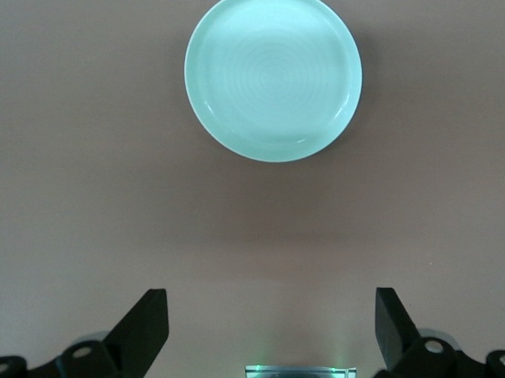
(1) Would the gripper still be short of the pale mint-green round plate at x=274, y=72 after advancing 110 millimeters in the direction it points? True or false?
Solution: True
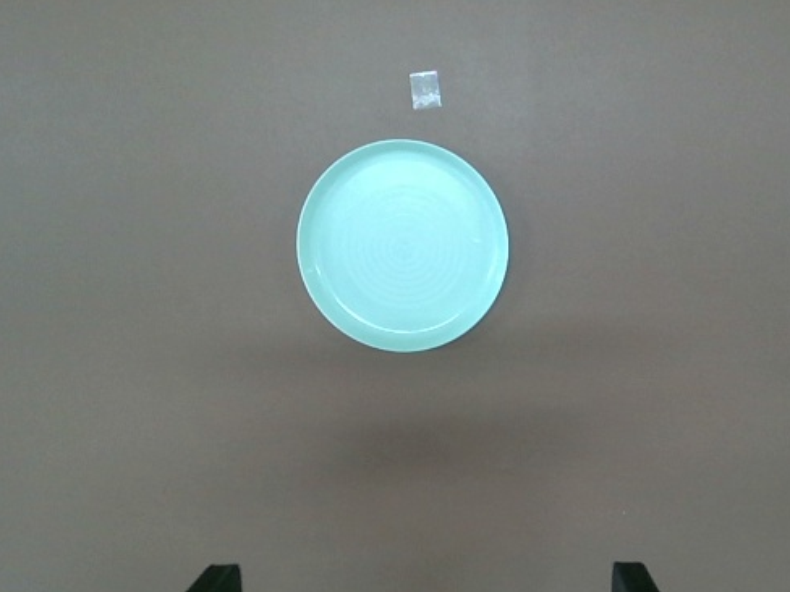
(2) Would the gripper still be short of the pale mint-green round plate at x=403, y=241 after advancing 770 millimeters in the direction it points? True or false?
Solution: False
